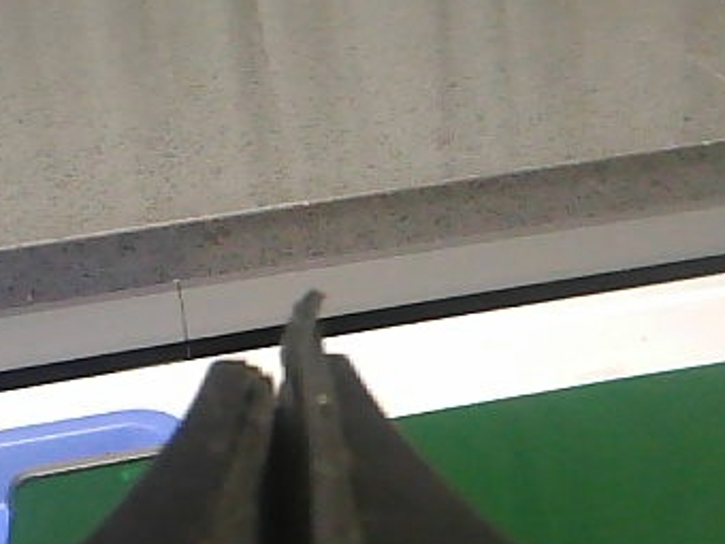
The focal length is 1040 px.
Relative to the camera, the spot at x=619, y=350 sits at a depth of 62 cm.
Measured from the camera, the spot at x=276, y=201 is 61 cm away.
The segment joining the spot at x=156, y=530 and the spot at x=380, y=331 has a length of 57 cm.
Of the spot at x=363, y=365 and the spot at x=263, y=410, the more distant from the viewpoint is the spot at x=363, y=365.
Relative to the camera, the spot at x=233, y=163 sits at a depth of 66 cm.
The actual distance between the spot at x=263, y=410 and the spot at x=363, y=365 is close to 51 cm.
